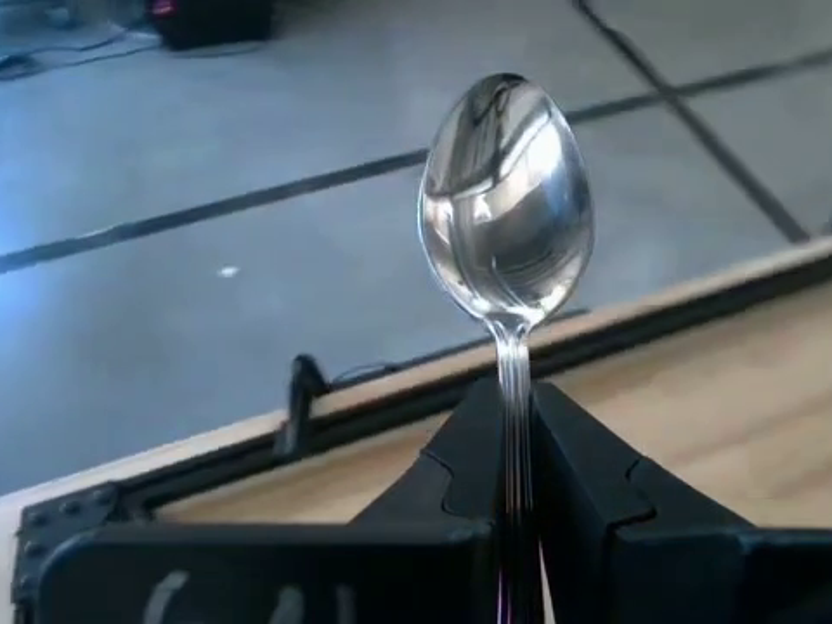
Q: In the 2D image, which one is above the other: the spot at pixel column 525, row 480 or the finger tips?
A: The finger tips
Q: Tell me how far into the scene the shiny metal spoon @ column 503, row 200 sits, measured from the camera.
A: ~11.6 cm
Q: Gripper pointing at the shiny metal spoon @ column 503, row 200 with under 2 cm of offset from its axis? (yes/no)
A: No
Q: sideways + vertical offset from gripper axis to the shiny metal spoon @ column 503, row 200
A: Left 0.4 cm, up 3.8 cm
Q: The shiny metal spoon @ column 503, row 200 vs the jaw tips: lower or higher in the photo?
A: Higher
